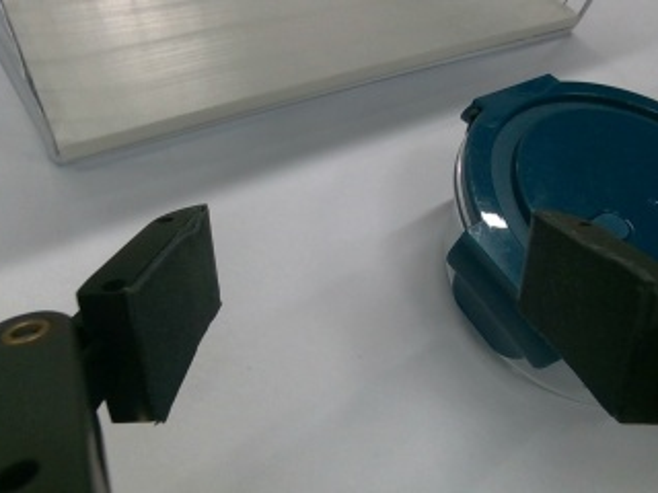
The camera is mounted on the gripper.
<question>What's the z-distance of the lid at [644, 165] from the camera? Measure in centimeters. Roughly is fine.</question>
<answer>18 centimetres.</answer>
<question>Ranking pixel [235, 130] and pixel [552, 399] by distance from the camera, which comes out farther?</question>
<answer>Pixel [235, 130].</answer>
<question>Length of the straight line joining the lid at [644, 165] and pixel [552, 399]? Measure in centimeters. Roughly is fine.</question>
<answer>11 centimetres.</answer>
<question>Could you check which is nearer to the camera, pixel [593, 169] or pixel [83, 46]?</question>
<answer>Pixel [593, 169].</answer>
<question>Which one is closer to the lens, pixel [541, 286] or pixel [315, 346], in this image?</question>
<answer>Pixel [541, 286].</answer>
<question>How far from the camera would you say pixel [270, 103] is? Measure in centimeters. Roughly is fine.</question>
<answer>26 centimetres.</answer>
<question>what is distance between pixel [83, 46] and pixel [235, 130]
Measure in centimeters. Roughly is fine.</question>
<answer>10 centimetres.</answer>
